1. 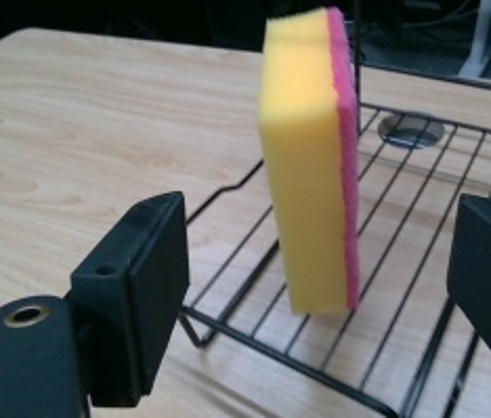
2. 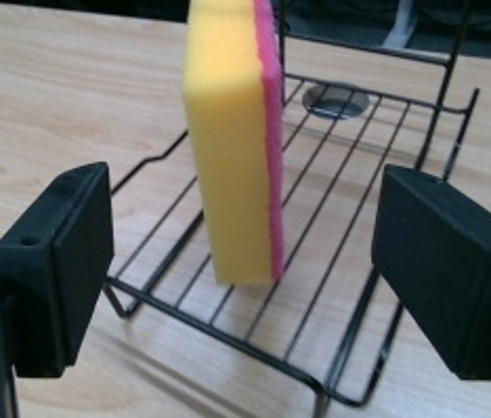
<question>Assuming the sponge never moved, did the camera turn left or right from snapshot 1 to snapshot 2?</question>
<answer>right</answer>
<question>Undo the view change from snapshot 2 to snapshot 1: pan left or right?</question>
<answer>right</answer>
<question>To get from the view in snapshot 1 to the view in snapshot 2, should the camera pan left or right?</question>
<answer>right</answer>
